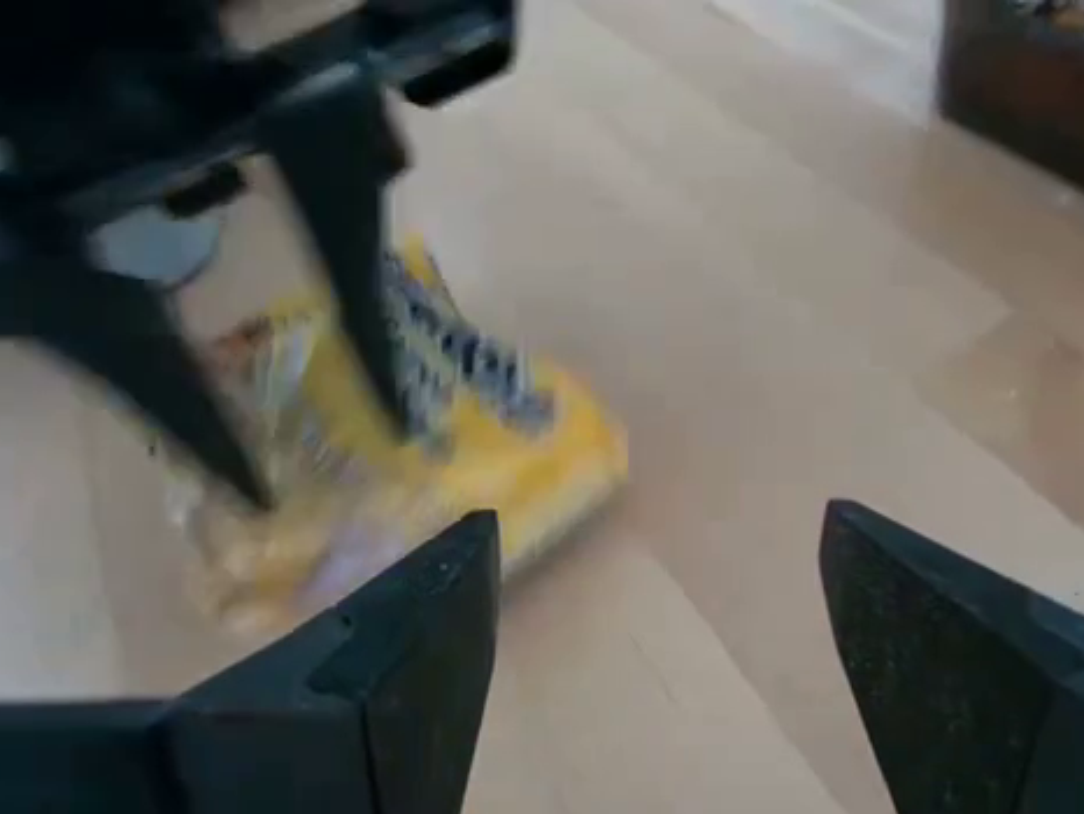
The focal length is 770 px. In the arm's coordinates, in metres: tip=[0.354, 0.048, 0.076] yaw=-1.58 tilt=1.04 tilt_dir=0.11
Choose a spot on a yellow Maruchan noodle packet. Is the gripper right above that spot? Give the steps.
Yellow Maruchan noodle packet: pixel (515, 445)
Where the gripper would land: (711, 731)
Offset right in the picture ≈ -0.041 m
Offset up in the picture ≈ 0.063 m
Picture right, in the arm's axes = (cos(yaw), sin(yaw)) = (cos(-1.58), sin(-1.58)) = (-0.009, -1.000)
Picture up, in the arm's axes = (-sin(yaw), cos(yaw)) = (1.000, -0.009)
Move = offset right × picture right + offset up × picture up = -0.041 × (-0.009, -1.000) + 0.063 × (1.000, -0.009) = (0.063, 0.040) m
Goal = tip + move = (0.354, 0.048) + (0.063, 0.040) = (0.417, 0.088) m
Length of the move = √(0.063² + 0.040²) = 0.075 m
Lined up (within 0.02 m)? 0.075 ≥ 0.02, so no
